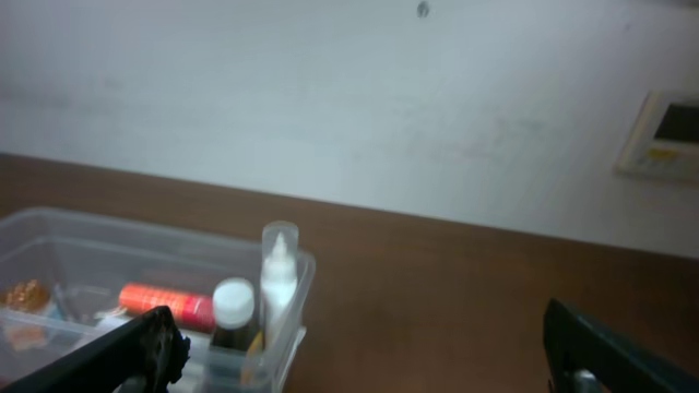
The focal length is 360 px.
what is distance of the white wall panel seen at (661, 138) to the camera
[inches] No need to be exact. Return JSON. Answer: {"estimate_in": 21}
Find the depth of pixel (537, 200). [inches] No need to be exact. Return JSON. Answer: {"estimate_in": 24}
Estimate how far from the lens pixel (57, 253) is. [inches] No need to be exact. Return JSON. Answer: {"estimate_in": 15}
